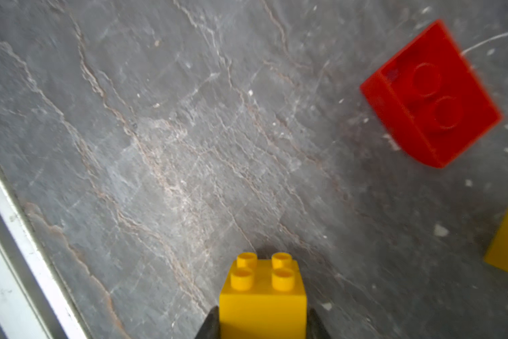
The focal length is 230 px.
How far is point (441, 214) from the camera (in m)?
0.119
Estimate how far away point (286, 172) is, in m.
0.118
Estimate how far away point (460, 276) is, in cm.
12.2
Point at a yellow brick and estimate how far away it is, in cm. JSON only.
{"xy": [263, 333], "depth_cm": 7.5}
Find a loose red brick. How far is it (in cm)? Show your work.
Location: (430, 94)
Opposite edges: (397, 52), (466, 149)
Span in pixels = √((466 - 397)² + (149 - 52)²) = 119 px
Real span ≈ 4.7 cm
Distance = focal length × real span / span in pixels = 230 × 4.7 / 119 = 9.1 cm
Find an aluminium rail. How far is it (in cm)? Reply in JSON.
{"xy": [8, 266], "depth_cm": 12.2}
